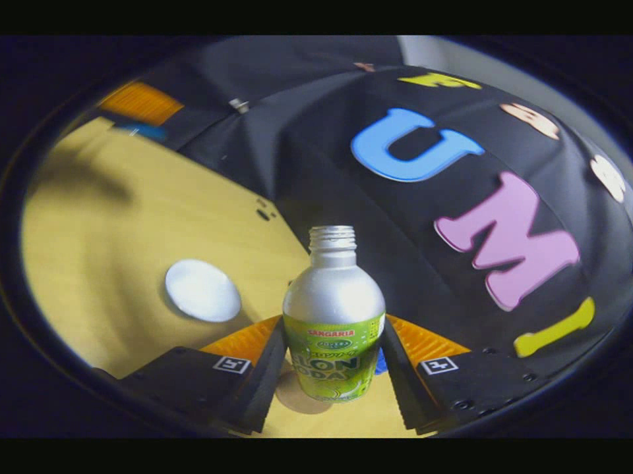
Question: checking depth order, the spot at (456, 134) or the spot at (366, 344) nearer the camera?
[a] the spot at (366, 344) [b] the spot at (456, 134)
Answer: [a] the spot at (366, 344)

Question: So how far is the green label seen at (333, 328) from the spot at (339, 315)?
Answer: 0.9 cm

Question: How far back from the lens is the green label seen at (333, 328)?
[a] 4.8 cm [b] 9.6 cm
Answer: [b] 9.6 cm

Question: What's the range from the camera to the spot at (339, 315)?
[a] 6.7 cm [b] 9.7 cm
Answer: [b] 9.7 cm

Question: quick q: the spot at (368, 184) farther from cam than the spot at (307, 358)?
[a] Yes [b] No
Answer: [a] Yes

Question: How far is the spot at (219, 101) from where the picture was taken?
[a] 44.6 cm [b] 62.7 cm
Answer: [a] 44.6 cm

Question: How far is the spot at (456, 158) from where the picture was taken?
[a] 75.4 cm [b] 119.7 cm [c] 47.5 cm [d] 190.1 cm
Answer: [c] 47.5 cm

